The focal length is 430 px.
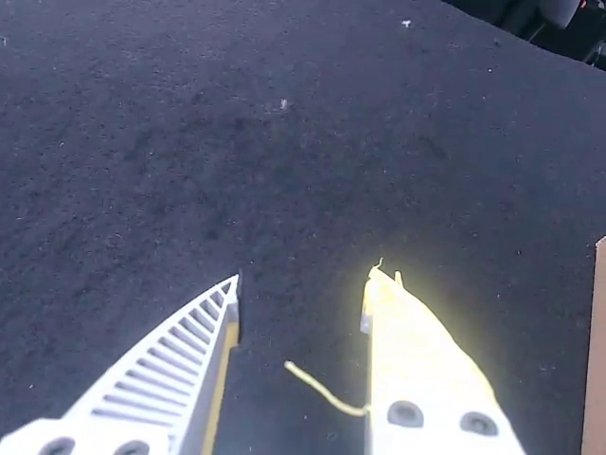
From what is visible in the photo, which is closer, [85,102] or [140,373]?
[140,373]

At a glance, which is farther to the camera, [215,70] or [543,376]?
[215,70]

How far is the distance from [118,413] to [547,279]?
0.847ft

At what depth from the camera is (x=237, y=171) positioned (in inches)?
10.52

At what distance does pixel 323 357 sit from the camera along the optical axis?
0.211m

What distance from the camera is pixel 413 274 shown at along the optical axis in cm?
24.5

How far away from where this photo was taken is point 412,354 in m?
0.094

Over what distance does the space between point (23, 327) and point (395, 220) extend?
20.4 cm

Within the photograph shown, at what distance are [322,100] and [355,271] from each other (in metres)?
0.139

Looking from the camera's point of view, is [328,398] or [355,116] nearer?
[328,398]

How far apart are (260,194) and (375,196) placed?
0.237 feet

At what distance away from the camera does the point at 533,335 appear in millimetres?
238

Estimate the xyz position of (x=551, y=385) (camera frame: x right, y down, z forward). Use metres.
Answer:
(0.135, 0.084, 0.224)

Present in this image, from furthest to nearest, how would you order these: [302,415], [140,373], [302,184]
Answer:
[302,184], [302,415], [140,373]

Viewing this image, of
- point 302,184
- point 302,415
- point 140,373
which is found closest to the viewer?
point 140,373

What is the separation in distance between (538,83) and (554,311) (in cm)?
20.8

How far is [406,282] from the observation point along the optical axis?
0.791 ft

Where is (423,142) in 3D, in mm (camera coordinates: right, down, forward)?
(93, -56, 304)

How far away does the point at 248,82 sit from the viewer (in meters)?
0.312

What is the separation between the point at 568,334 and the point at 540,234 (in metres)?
0.065

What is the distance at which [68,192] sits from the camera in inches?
9.68

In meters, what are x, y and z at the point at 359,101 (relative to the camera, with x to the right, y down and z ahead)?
(0.050, -0.089, 0.317)

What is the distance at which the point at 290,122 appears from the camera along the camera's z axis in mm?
298
